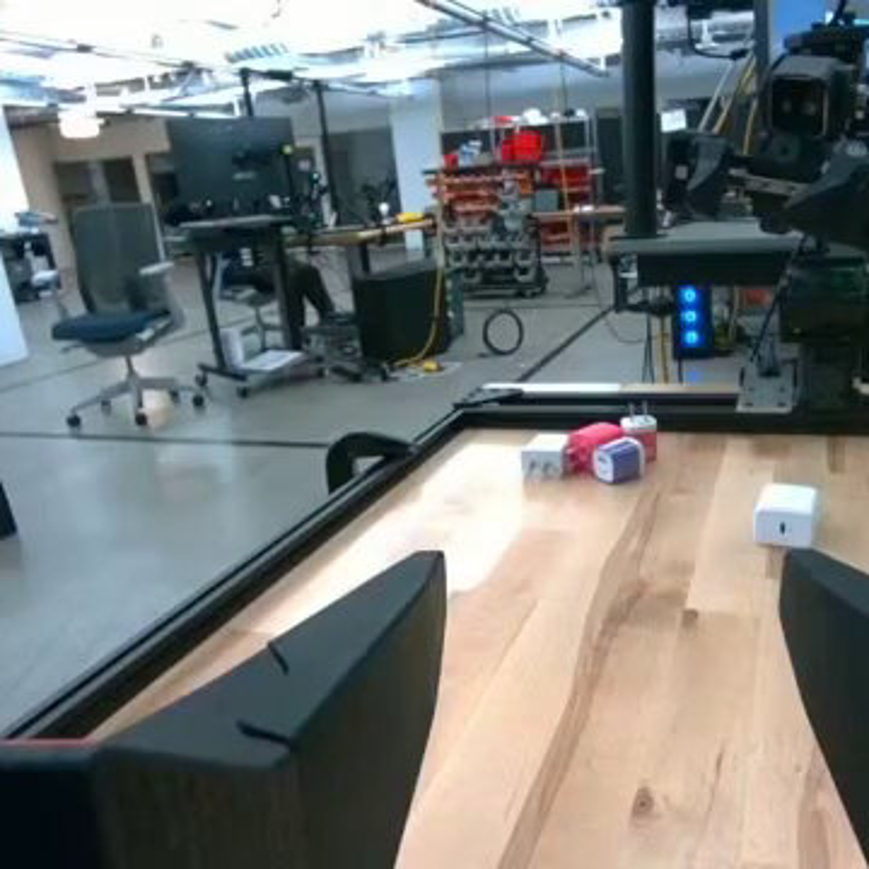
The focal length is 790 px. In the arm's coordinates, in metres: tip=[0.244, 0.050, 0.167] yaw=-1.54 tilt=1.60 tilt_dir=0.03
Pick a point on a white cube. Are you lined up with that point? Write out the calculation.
White cube: at (790, 503)
Spot straight below the gripper: below the picture
Error right in the picture ≈ 0.137 m
Error up in the picture ≈ 0.385 m
Picture right, in the arm's axes = (cos(yaw), sin(yaw)) = (cos(-1.54), sin(-1.54)) = (0.031, -1.000)
Picture up, in the arm's axes = (-sin(yaw), cos(yaw)) = (1.000, 0.031)
Move = error right × picture right + error up × picture up = 0.137 × (0.031, -1.000) + 0.385 × (1.000, 0.031) = (0.389, -0.125) m
Target = tip + move = (0.244, 0.050) + (0.389, -0.125) = (0.633, -0.075) m
Length of the move = √(0.389² + (-0.125)²) = 0.409 m
Lined up (within 0.02 m)? 0.409 ≥ 0.02, so no
